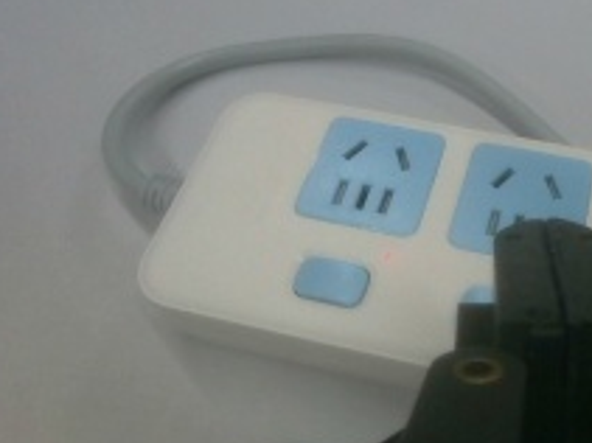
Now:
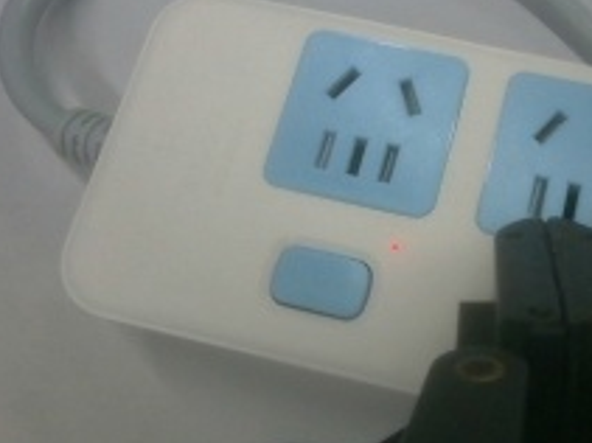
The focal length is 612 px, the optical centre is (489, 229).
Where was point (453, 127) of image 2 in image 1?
[433, 177]
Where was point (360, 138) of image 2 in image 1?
[366, 185]
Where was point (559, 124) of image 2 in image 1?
[510, 176]
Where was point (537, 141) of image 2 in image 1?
[493, 187]
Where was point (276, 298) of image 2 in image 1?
[297, 292]
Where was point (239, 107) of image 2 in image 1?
[280, 165]
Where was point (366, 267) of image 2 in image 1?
[365, 271]
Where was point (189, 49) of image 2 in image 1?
[247, 128]
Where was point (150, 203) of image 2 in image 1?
[209, 228]
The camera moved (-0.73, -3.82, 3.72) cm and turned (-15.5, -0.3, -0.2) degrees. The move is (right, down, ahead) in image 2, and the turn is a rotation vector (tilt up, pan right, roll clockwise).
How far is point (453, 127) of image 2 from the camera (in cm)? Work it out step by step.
Same point in image 1: (433, 177)
Lens distortion: small
Without the rotation = (433, 177) rotated by (15.5, 0.3, 0.2) degrees = (433, 2)
Parallax in y = 2 - 127 = -125 px
Pixels from centre = 2 - 229 = -227 px
Depth = (focal length × move down - pixels from centre × move ahead) / parallax = (612 × (-3.82) - (-227) × 3.72) / (-125) = (-2337.84 - (-844.44)) / (-125) = -1493.4 / (-125) = 11.9 cm
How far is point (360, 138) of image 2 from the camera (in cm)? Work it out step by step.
Same point in image 1: (366, 185)
Lens distortion: small
Without the rotation = (366, 185) rotated by (15.5, 0.3, 0.2) degrees = (363, 11)
Parallax in y = 11 - 138 = -127 px
Pixels from centre = 11 - 229 = -218 px
Depth = (focal length × move down - pixels from centre × move ahead) / parallax = (612 × (-3.82) - (-218) × 3.72) / (-127) = (-2337.84 - (-810.96)) / (-127) = -1526.88 / (-127) = 12.0 cm
